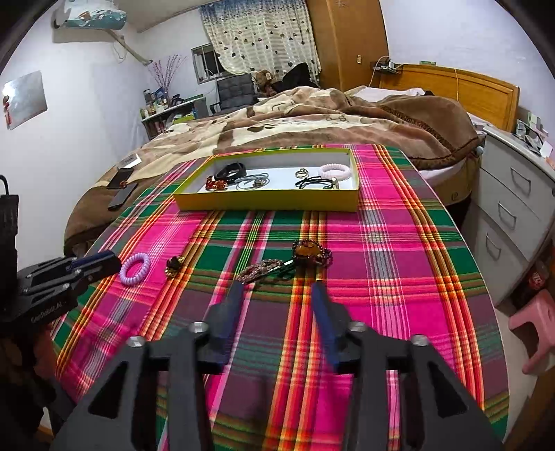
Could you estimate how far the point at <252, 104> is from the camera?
211 centimetres
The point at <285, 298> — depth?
19 centimetres
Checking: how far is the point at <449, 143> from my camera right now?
53 centimetres
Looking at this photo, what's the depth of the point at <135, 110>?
179 centimetres
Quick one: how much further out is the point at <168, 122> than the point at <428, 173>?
157 centimetres
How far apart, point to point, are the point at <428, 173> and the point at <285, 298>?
65 centimetres
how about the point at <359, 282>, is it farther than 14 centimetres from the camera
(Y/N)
Y
